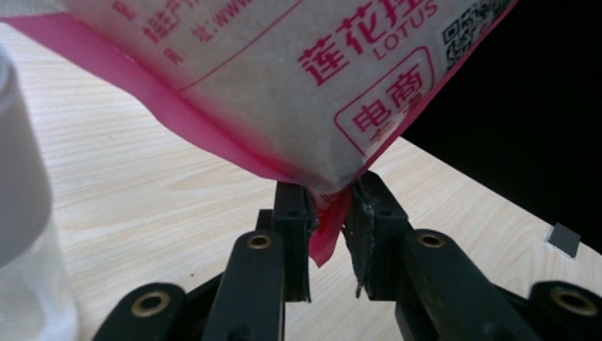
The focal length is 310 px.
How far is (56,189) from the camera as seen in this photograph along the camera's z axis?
0.572ft

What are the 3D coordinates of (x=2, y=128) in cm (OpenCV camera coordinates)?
(-5.7, -0.8, 5.8)

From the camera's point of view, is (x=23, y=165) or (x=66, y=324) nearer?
(x=23, y=165)

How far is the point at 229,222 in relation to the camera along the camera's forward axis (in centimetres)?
18.7

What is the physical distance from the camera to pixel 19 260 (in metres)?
0.071

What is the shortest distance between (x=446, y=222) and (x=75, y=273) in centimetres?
24.1

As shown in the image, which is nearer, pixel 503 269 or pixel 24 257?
pixel 24 257

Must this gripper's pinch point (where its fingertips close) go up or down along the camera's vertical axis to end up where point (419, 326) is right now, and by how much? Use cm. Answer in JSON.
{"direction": "down", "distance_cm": 2.6}

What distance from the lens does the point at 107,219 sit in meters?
0.167

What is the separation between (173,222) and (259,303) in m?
0.140

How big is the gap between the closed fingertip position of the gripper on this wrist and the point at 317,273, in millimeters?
78

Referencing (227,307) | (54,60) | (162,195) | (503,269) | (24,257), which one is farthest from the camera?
(54,60)

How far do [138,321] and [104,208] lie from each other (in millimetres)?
146

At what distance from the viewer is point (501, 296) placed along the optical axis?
0.054 m

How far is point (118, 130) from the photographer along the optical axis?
0.235 metres

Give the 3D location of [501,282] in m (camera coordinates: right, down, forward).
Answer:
(0.134, 0.074, 0.204)

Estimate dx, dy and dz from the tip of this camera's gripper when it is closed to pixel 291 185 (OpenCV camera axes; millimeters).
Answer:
(-12, -3, -22)

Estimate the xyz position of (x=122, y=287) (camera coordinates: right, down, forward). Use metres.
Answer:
(-0.081, 0.053, 0.139)

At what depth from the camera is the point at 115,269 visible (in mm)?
146

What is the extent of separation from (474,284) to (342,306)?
115 mm

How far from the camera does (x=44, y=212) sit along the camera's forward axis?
75mm

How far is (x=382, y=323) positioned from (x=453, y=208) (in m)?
0.144

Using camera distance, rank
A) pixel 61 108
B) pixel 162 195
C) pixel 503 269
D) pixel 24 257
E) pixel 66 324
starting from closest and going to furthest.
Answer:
pixel 24 257 → pixel 66 324 → pixel 162 195 → pixel 503 269 → pixel 61 108

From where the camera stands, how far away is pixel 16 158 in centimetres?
6.3

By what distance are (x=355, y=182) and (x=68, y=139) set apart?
0.704 ft

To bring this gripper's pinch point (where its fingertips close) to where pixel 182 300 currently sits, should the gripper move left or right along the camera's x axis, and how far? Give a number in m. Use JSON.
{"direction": "left", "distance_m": 0.032}

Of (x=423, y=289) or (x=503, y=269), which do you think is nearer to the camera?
(x=423, y=289)
